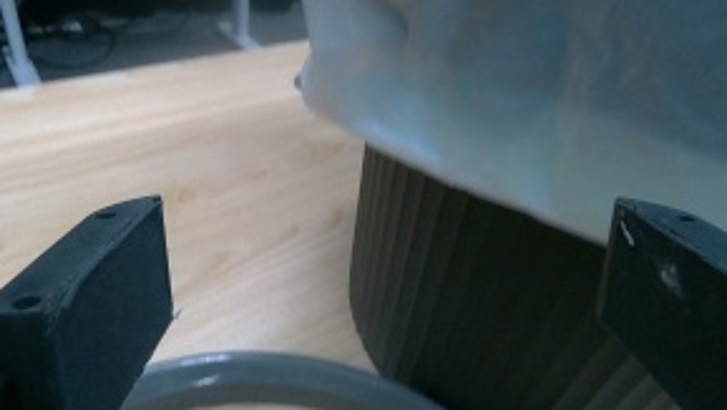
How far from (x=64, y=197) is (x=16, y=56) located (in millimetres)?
1559

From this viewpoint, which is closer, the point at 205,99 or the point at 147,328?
the point at 147,328

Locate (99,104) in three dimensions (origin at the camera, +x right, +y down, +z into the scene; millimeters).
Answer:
(-204, -78, 407)

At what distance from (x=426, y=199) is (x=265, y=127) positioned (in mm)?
253

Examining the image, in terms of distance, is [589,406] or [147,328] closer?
[147,328]

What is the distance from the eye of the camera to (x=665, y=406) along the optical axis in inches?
7.49

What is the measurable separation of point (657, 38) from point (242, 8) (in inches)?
78.62

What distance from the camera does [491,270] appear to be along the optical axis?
18.2 centimetres

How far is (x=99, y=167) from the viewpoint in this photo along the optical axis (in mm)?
350

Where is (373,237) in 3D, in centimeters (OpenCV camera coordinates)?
(0.4, 1.4, 23.8)

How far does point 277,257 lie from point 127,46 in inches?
71.15

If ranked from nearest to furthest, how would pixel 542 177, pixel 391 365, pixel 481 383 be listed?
pixel 542 177
pixel 481 383
pixel 391 365

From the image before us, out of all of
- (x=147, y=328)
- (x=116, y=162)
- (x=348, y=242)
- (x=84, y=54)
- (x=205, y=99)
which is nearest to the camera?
(x=147, y=328)

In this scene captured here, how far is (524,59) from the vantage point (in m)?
0.130

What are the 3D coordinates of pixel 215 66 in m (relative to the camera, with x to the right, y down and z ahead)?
(-0.134, -0.124, 0.482)

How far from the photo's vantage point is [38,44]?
174.9 centimetres

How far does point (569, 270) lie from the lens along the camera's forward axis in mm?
164

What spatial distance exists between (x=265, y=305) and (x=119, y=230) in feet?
0.686

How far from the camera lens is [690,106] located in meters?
0.109

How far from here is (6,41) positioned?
65.65 inches

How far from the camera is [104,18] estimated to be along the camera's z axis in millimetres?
1962

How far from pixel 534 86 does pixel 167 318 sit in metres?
0.096

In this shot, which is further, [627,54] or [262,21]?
[262,21]
